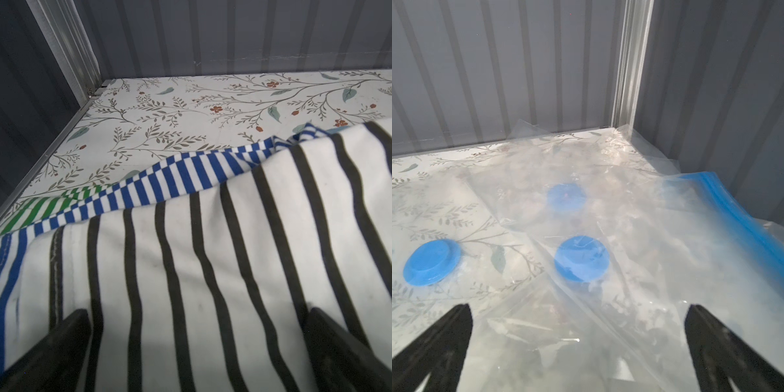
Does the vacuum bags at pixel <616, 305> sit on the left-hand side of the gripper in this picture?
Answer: No
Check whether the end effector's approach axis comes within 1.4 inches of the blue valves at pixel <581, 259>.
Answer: No
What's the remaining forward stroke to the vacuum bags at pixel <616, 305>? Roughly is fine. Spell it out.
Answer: Three inches
